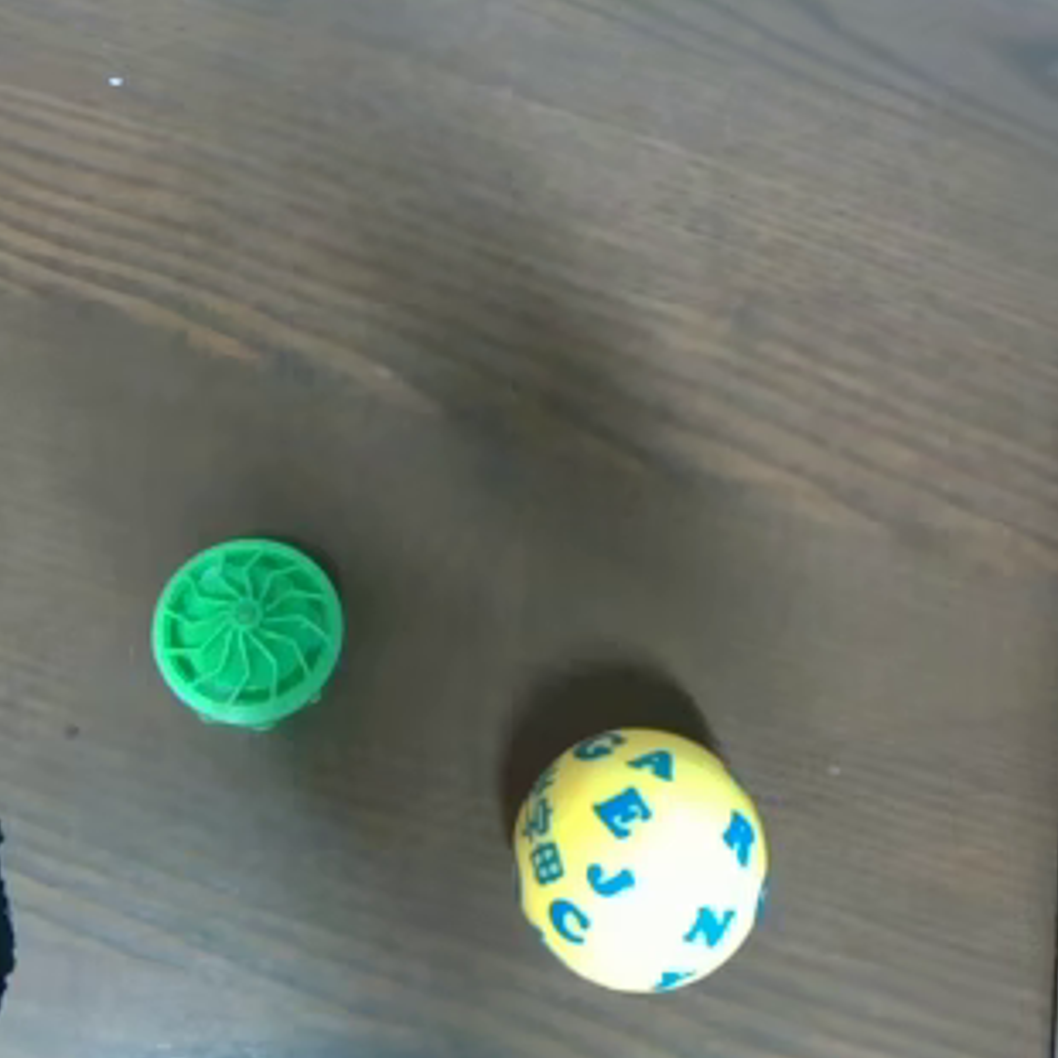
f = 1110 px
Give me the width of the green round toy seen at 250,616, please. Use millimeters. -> 51 millimeters
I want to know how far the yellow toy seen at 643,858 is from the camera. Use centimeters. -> 26.4 centimeters
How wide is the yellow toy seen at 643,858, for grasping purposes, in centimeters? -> 6.1 centimeters
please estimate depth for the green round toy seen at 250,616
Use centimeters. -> 30.8 centimeters
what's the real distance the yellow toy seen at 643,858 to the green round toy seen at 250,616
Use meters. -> 0.124 meters
